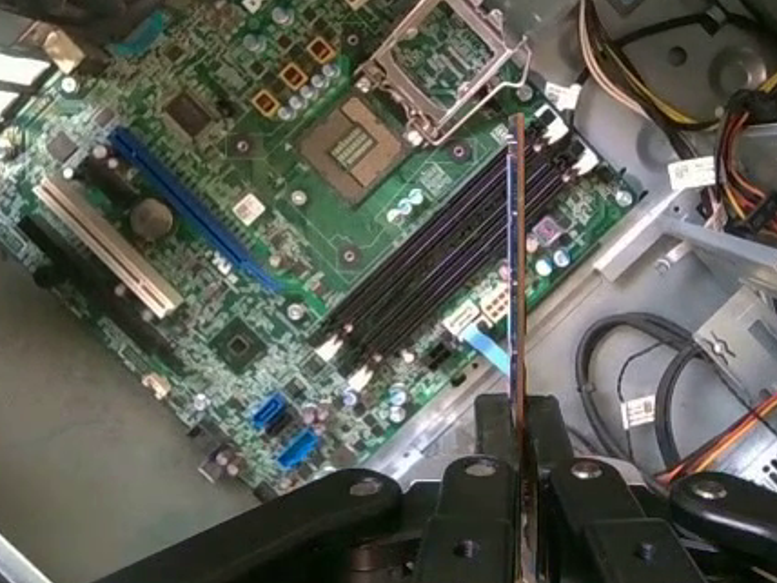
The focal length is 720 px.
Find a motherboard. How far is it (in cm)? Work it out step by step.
Location: (258, 198)
Endpoints: (121, 355), (488, 14)
Apparent size = √((488 - 121)² + (355 - 14)²) = 501 px
Physical size ≈ 24.7 cm
Distance = focal length · physical size / apparent size = 720 · 24.7 / 501 = 35.5 cm
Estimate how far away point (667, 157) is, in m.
0.369
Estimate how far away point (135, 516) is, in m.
0.292
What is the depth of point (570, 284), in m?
0.371
